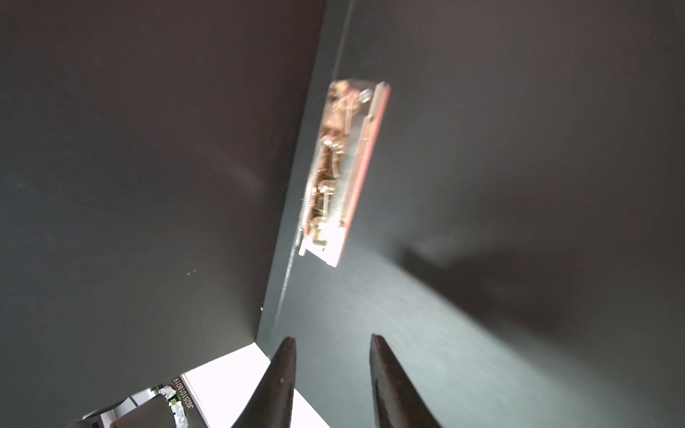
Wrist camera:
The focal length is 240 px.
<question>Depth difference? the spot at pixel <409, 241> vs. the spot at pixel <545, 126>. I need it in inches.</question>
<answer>1.4 inches</answer>
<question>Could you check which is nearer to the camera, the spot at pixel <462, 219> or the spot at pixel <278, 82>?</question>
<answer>the spot at pixel <462, 219></answer>
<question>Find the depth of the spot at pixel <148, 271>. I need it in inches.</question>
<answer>4.9 inches</answer>
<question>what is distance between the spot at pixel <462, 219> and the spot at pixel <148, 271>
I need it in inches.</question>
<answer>6.1 inches</answer>
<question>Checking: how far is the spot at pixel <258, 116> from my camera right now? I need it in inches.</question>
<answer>5.1 inches</answer>
